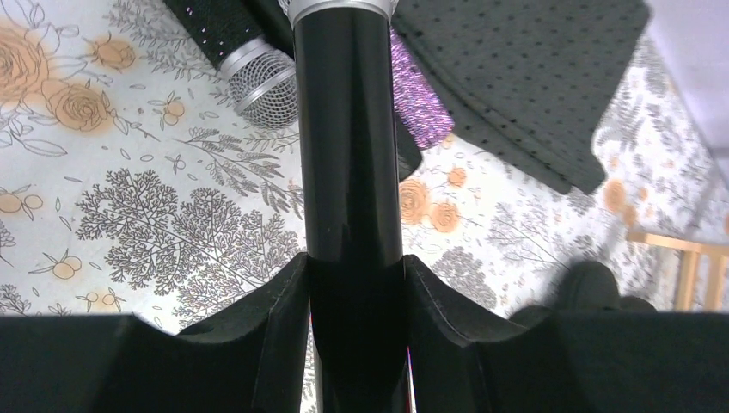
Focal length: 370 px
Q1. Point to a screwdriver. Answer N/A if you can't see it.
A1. N/A

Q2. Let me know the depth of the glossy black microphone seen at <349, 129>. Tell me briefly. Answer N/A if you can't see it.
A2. Approximately 12.0 centimeters.

